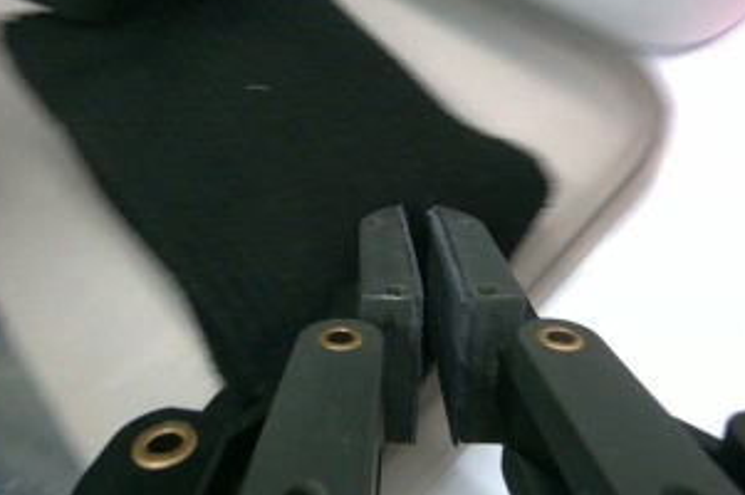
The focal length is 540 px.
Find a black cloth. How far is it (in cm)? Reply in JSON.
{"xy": [256, 129], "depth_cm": 12.7}
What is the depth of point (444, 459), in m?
0.11
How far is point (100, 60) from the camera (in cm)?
14.9
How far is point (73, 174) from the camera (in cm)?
16.5
